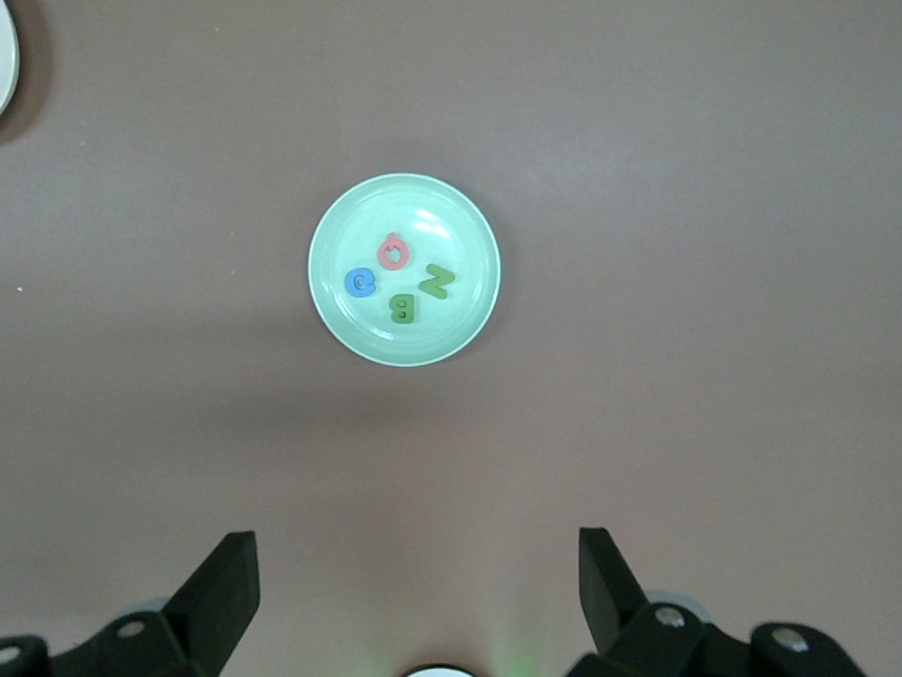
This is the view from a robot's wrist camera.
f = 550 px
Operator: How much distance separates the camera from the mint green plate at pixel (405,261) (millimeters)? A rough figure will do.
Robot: 582
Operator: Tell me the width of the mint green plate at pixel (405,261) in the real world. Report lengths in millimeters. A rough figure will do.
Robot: 198
